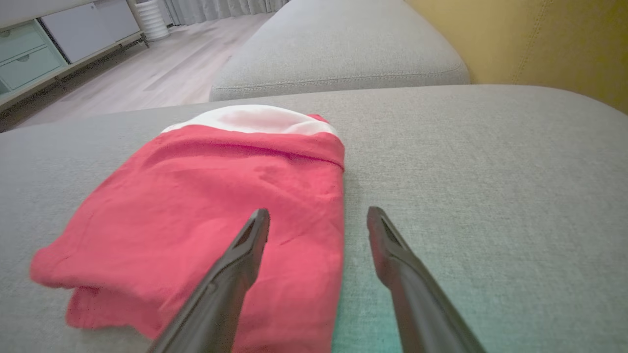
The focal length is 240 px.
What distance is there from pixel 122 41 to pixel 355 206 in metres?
3.065

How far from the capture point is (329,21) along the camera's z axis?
2.129ft

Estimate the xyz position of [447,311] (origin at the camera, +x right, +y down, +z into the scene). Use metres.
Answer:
(0.034, 0.030, 0.061)

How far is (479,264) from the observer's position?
138 millimetres

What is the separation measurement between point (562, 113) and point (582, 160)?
9.4 centimetres

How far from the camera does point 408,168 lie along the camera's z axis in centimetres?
19.5

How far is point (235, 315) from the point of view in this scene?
0.072 metres

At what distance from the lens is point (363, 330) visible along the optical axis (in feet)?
0.399

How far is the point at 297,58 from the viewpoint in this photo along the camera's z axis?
501mm

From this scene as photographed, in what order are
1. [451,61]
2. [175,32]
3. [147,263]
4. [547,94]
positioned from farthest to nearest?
[175,32] → [451,61] → [547,94] → [147,263]

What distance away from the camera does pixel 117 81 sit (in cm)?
178.3

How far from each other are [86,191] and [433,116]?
347 mm

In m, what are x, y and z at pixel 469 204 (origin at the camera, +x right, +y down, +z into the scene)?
(0.108, 0.006, 0.166)

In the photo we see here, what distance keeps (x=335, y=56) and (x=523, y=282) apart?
0.490 meters

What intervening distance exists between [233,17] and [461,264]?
3.892 m

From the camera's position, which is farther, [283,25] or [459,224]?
[283,25]

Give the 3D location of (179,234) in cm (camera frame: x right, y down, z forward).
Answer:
(-7.4, 2.1, 13.1)

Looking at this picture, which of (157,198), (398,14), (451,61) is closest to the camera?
(157,198)

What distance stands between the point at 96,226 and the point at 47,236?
0.349 feet

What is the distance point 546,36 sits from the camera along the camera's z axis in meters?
0.347

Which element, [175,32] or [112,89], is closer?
[112,89]

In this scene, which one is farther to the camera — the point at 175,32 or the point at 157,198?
the point at 175,32

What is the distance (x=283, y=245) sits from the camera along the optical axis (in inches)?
5.01
